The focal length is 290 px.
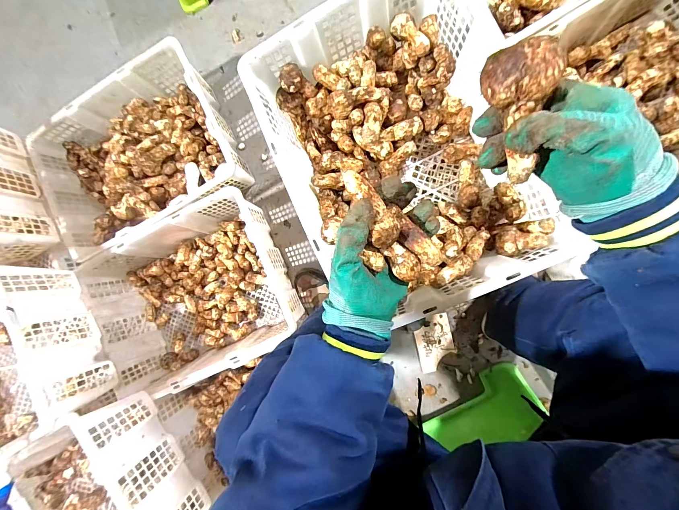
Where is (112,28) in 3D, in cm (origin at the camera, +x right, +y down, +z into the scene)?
(-63.3, -62.9, 81.7)

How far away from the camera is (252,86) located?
46.0cm

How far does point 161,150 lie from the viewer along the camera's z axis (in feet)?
2.243

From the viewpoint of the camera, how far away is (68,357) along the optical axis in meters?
0.638

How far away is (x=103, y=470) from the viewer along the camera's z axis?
1.741ft

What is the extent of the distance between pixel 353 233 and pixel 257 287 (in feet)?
1.933

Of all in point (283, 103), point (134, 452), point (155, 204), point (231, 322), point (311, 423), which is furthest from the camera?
point (231, 322)

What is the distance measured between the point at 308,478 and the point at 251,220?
0.513 metres

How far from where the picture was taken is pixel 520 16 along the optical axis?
0.622 metres

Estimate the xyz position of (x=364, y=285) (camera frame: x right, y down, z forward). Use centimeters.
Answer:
(2.3, 2.7, 26.7)

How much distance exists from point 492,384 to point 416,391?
6.84 inches

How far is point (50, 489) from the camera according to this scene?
712mm

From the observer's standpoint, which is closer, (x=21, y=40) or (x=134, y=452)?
(x=134, y=452)

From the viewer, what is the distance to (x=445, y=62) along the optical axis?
18.72 inches

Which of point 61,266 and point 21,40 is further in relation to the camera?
point 21,40

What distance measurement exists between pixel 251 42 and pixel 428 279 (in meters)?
0.783

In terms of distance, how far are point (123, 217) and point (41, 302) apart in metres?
0.239

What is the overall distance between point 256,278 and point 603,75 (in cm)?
90.1

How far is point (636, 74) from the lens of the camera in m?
0.588

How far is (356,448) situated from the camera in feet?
0.847

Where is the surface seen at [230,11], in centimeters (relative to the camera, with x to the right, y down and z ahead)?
(-29.0, -65.0, 78.4)

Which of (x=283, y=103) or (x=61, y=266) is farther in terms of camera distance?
(x=61, y=266)

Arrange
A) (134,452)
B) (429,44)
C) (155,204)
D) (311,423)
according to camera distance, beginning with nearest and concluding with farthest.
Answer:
(311,423), (429,44), (134,452), (155,204)
